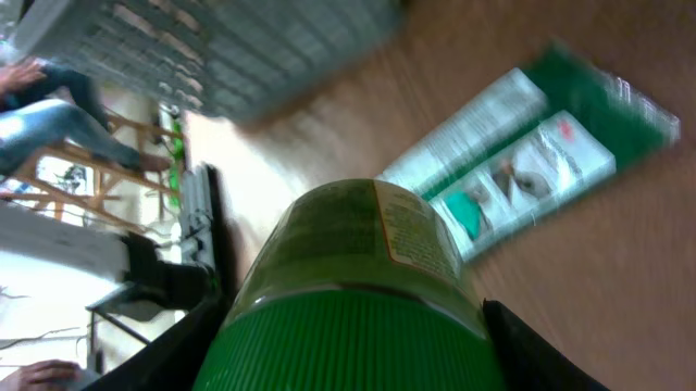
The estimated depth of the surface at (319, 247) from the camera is 3.1 in.
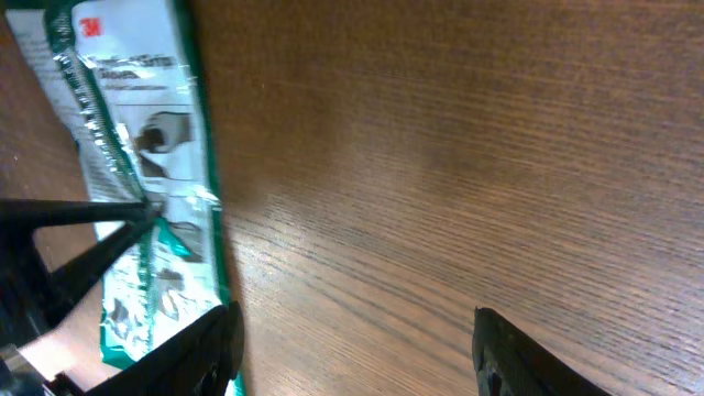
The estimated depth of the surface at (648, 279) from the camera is 4.2 in.
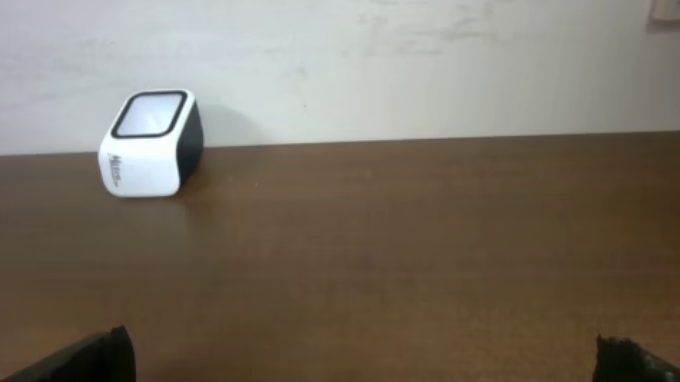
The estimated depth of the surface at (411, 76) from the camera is 23.2 in.
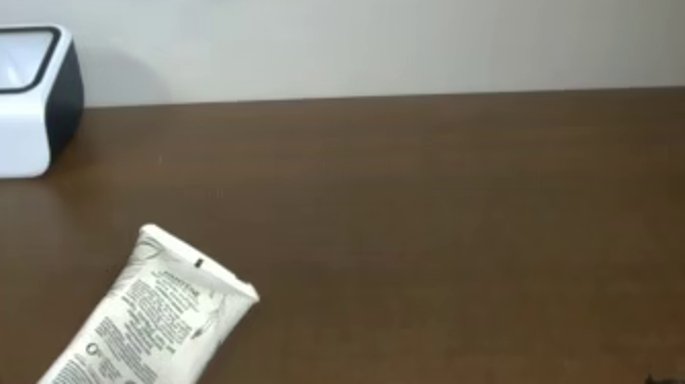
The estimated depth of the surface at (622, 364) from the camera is 13.2 in.
